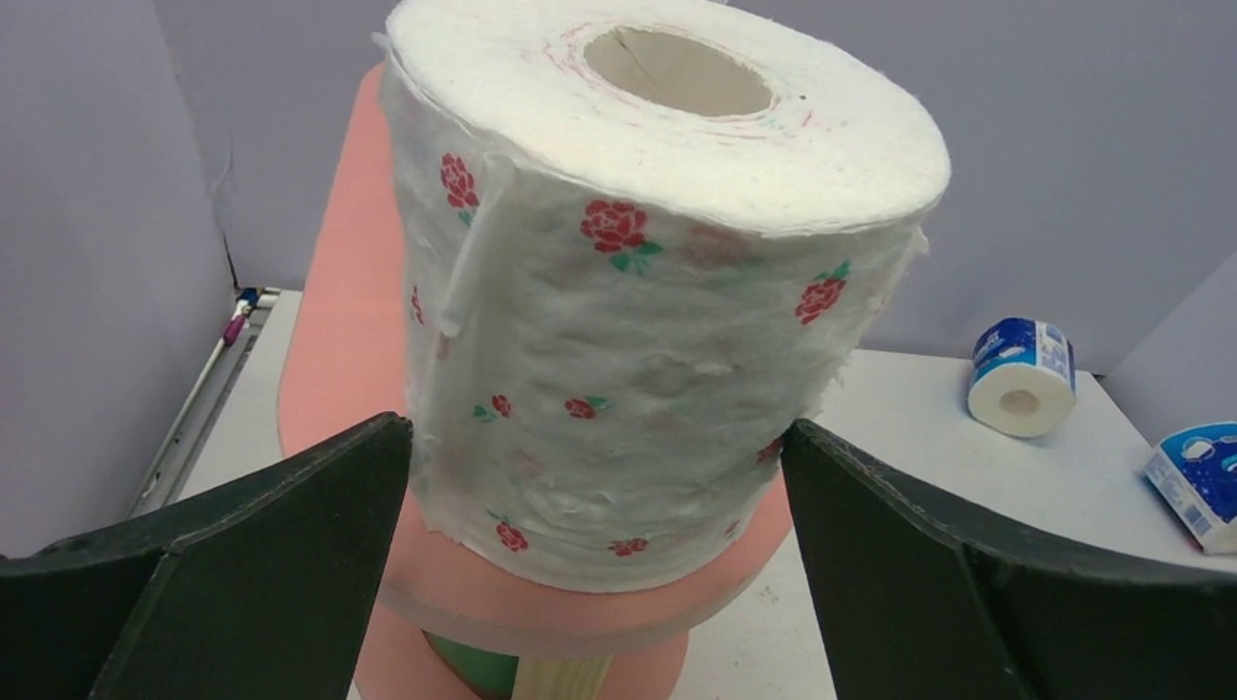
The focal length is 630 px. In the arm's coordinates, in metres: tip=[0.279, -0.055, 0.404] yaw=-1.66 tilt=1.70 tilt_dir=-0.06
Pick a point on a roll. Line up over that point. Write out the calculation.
Roll: pixel (671, 175)
Where the gripper would land: (593, 429)
Gap right in the picture ≈ -0.001 m
Gap up in the picture ≈ -0.015 m, after correcting for the viewing angle (in raw pixels, the point is above the landing spot)
Picture right, in the arm's axes = (cos(yaw), sin(yaw)) = (cos(-1.66), sin(-1.66)) = (-0.089, -0.996)
Picture up, in the arm's axes = (-sin(yaw), cos(yaw)) = (0.996, -0.089)
Move = gap right × picture right + gap up × picture up = -0.001 × (-0.089, -0.996) + (-0.015) × (0.996, -0.089) = (-0.015, 0.002) m
Target = tip + move = (0.279, -0.055) + (-0.015, 0.002) = (0.264, -0.053) m
Distance to move = √((-0.015)² + 0.002²) = 0.015 m
Already lined up (within 0.02 m)? 0.015 < 0.02, so yes
